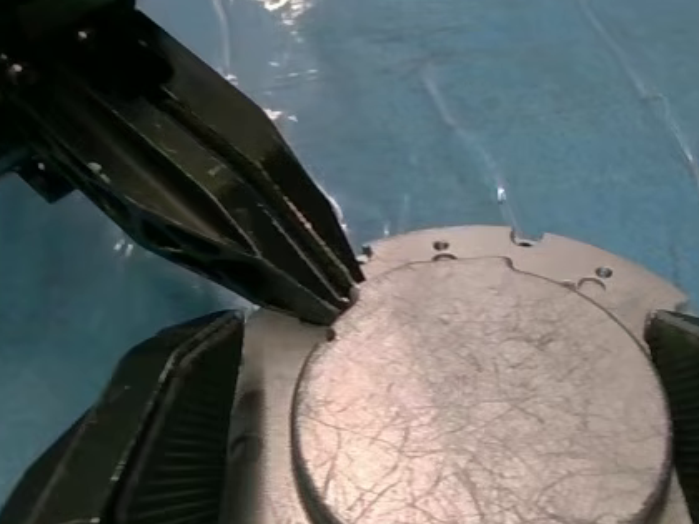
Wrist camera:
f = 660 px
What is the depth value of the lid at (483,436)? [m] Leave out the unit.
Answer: 0.088
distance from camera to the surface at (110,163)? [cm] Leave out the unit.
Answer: 11.5
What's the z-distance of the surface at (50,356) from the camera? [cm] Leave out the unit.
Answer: 16.2
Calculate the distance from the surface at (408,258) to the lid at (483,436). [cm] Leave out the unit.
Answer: 4.0
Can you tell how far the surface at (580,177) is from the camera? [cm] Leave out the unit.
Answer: 19.6
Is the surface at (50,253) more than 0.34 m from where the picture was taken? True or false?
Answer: False.
